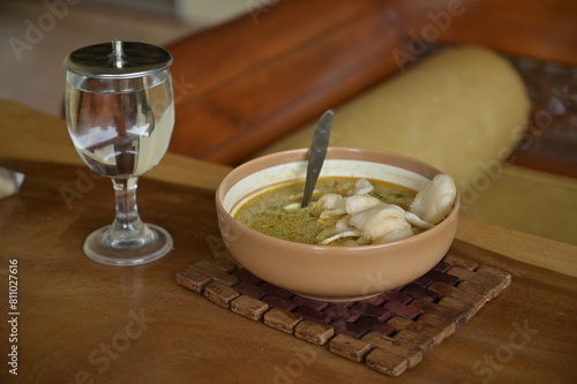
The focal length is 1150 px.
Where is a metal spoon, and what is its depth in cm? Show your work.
Pixel: (316, 155)
Opposite edges: (304, 206), (329, 110)
Apparent size = sqrt((329 - 304)**2 + (206 - 110)**2) = 99 px
Actual size ~ 7.8 cm
Distance = focal length * actual size / apparent size = 1150 * 7.8 / 99 = 90.6 cm
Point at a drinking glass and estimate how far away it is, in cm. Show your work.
Pixel: (122, 136)
Opposite edges: (115, 39), (129, 263)
Apparent size = sqrt((129 - 115)**2 + (263 - 39)**2) = 224 px
Actual size ~ 16.9 cm
Distance = focal length * actual size / apparent size = 1150 * 16.9 / 224 = 86.8 cm
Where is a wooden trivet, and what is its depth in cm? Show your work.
Pixel: (359, 321)
Opposite edges: (177, 279), (493, 298)
Apparent size = sqrt((493 - 177)**2 + (298 - 279)**2) = 317 px
Actual size ~ 22.5 cm
Distance = focal length * actual size / apparent size = 1150 * 22.5 / 317 = 81.6 cm
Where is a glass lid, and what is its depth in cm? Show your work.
Pixel: (118, 60)
Opposite edges: (64, 62), (171, 58)
Apparent size = sqrt((171 - 64)**2 + (62 - 58)**2) = 107 px
Actual size ~ 8.0 cm
Distance = focal length * actual size / apparent size = 1150 * 8.0 / 107 = 86.0 cm
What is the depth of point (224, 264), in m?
0.879
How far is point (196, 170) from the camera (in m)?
1.054
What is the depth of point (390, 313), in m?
0.819
